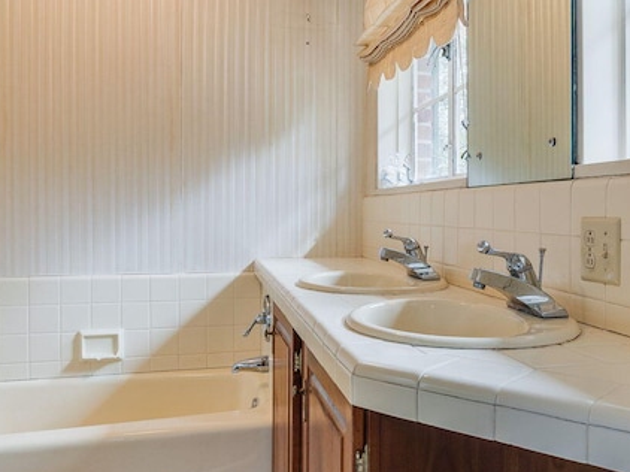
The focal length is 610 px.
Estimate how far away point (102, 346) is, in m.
2.555
